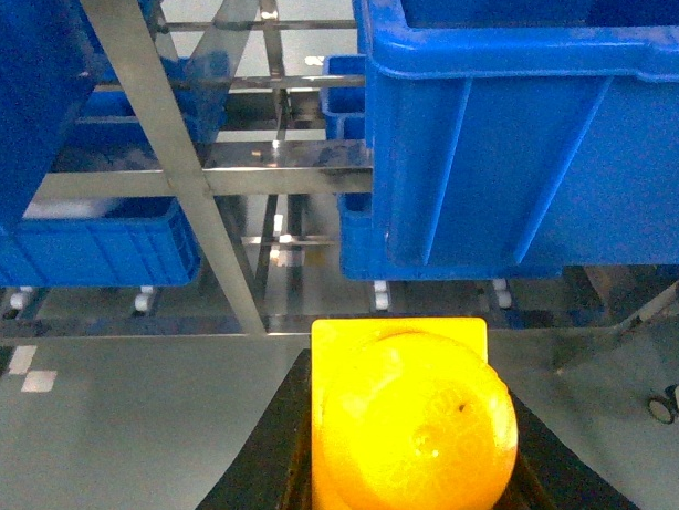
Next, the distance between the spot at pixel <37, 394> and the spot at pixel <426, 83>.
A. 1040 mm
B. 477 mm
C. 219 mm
A
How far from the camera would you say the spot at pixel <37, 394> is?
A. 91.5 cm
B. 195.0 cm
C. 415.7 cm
A
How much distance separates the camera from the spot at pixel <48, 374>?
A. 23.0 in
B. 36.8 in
B
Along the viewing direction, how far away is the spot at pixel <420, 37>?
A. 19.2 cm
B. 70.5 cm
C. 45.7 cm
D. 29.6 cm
A
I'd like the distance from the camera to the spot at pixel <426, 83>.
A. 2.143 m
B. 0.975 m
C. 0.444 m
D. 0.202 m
D
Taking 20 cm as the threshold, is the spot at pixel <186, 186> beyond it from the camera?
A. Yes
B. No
A
